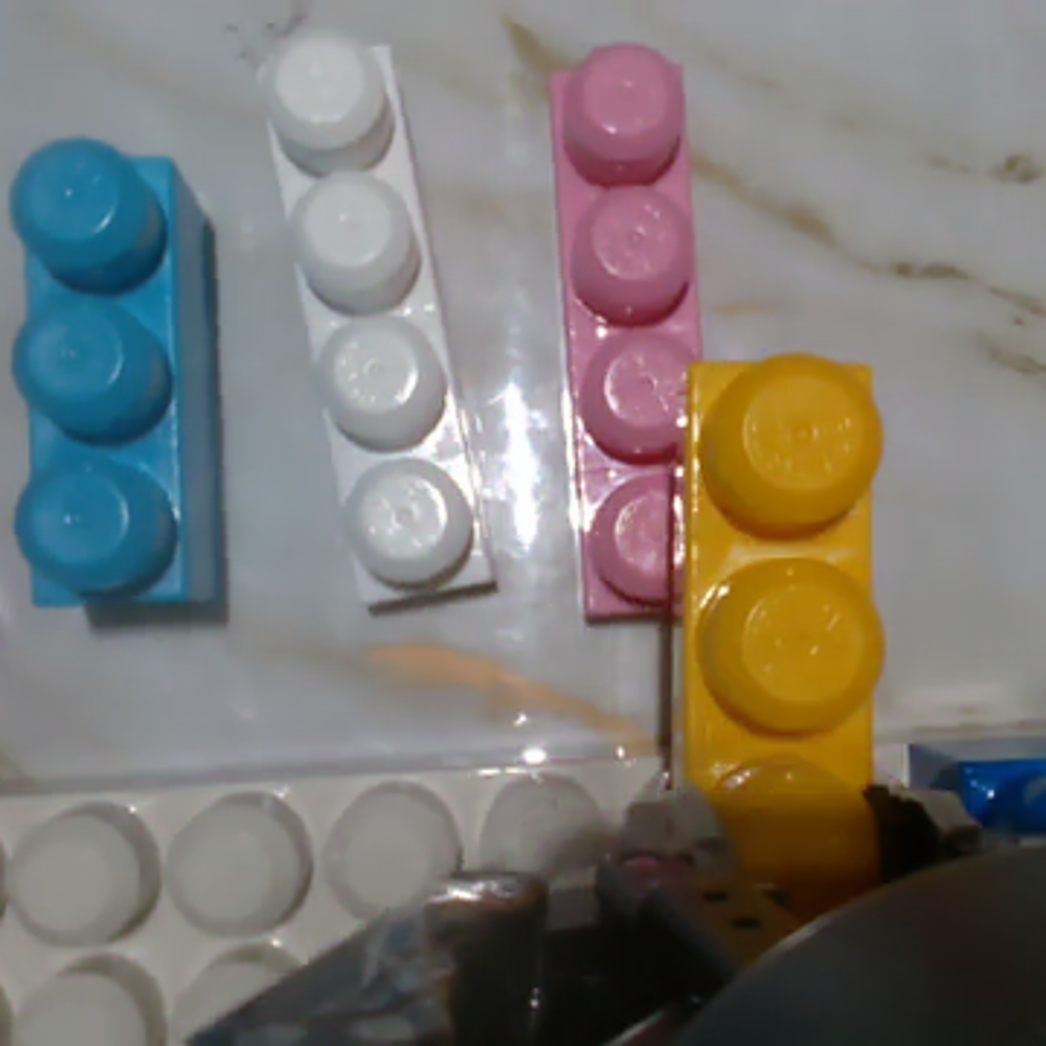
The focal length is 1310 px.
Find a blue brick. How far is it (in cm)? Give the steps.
Location: (117, 338)
Edges: (115, 152), (119, 602)
Size in the image = sqrt((119 - 115)**2 + (602 - 152)**2) = 450 px
True size ~ 9.0 cm
Depth = focal length * true size / size in the image = 1310 * 9.0 / 450 = 26.2 cm
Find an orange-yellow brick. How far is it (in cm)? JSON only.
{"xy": [783, 652], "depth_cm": 19.3}
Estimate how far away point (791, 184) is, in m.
0.323
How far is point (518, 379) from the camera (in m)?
0.318
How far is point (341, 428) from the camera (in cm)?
28.5
